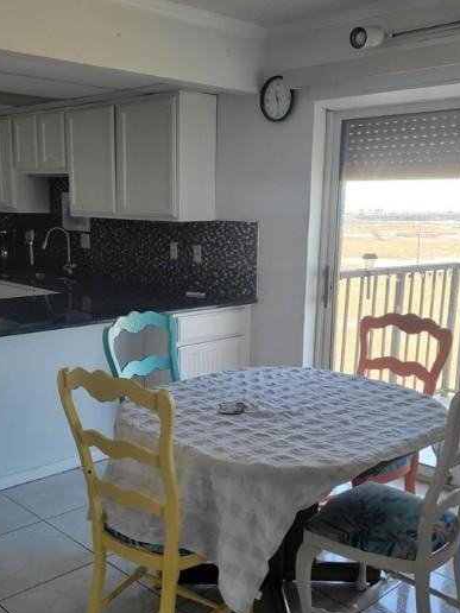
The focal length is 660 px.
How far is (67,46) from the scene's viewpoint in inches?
114

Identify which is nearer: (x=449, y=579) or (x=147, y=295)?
(x=449, y=579)

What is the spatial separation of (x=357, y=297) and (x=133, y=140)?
162 cm

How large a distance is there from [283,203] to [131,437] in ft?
6.59

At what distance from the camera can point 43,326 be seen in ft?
10.4

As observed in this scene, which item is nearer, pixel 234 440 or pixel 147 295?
pixel 234 440

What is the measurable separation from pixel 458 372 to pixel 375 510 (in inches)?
59.6

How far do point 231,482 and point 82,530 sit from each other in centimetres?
127

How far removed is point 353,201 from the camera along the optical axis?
12.0 ft

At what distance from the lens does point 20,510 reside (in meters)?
3.02

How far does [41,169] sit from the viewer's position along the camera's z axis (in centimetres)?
475

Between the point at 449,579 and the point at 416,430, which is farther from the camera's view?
the point at 449,579

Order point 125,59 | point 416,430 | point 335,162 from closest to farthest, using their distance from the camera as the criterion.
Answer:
1. point 416,430
2. point 125,59
3. point 335,162

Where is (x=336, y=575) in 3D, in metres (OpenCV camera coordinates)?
(0.41, 1.02, 2.47)

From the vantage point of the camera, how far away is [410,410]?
236 centimetres

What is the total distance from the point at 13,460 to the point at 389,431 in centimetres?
198

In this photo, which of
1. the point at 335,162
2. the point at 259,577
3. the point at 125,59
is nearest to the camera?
the point at 259,577

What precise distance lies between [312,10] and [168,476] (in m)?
2.48

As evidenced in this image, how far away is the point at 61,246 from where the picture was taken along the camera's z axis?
5324 mm

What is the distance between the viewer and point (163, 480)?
181 cm

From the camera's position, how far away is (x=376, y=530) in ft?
6.57

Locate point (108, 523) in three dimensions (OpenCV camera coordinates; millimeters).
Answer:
(-384, 686, 2045)

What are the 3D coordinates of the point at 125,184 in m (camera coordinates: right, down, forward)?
(-0.64, -0.74, 4.05)
